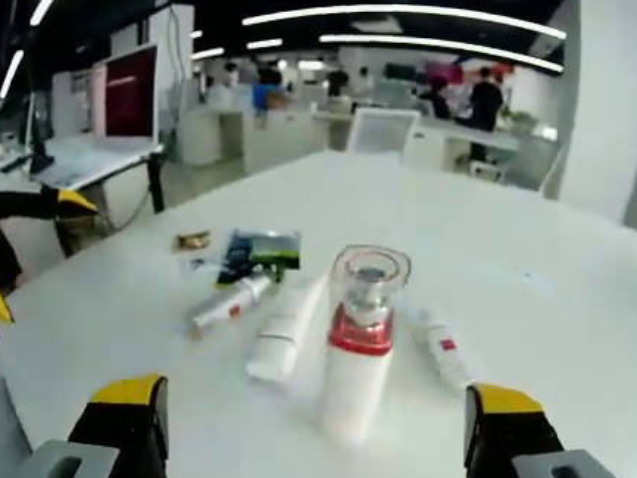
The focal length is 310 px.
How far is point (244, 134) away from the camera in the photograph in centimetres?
300.9

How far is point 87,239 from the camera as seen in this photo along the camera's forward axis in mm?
1764

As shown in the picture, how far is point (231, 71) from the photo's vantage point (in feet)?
13.139

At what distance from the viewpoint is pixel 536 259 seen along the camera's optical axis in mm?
485

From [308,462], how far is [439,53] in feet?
16.504

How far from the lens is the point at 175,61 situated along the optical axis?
3.505 metres

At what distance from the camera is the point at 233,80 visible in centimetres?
397.3

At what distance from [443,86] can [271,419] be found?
4937 millimetres

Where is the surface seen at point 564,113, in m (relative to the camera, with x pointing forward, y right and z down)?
(2.028, 2.252, -1.152)

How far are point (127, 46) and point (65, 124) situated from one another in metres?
1.362

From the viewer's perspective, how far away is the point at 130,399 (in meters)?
0.077

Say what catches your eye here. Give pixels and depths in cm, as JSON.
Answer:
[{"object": "large white tube", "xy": [284, 328], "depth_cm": 29.9}, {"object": "thin tube", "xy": [227, 305], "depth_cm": 33.5}, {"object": "dark packet", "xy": [259, 252], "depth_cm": 47.7}, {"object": "small tube", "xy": [447, 350], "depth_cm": 27.3}, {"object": "upright bottle", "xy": [358, 344], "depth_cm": 16.2}]

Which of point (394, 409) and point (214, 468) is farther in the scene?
point (394, 409)

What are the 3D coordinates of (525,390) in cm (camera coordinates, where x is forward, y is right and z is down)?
(24.7, 21.9, 15.9)

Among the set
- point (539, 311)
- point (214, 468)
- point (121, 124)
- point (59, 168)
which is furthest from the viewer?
point (121, 124)

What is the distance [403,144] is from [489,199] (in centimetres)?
126.3

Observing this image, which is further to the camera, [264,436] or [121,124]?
[121,124]

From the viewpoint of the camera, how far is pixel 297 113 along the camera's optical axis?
8.796ft
